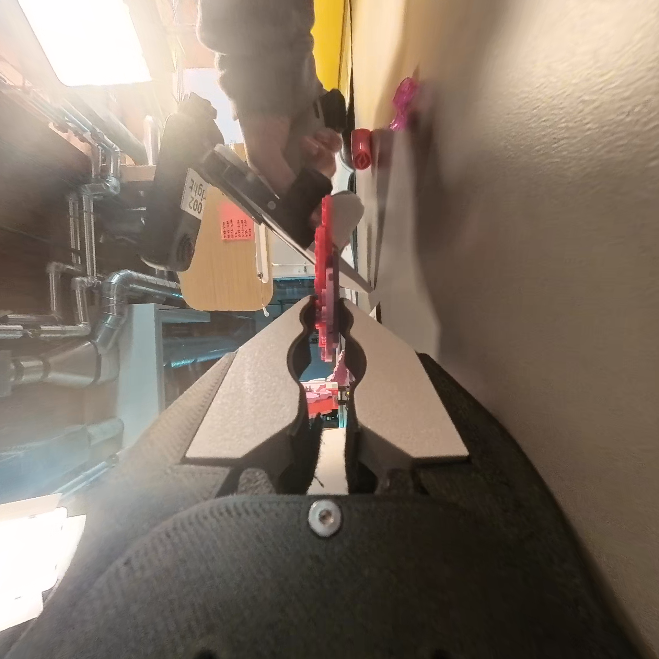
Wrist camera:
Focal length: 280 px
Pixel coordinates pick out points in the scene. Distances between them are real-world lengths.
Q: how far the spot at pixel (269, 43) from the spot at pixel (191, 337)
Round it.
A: ~487 cm
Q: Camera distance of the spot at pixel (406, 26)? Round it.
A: ~13 cm
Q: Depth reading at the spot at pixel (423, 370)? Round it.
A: ~9 cm
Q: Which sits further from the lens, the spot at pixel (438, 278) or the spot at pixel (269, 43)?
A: The spot at pixel (269, 43)
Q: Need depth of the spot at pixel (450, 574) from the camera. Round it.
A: ~4 cm
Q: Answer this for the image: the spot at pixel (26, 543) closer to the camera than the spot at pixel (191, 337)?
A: Yep
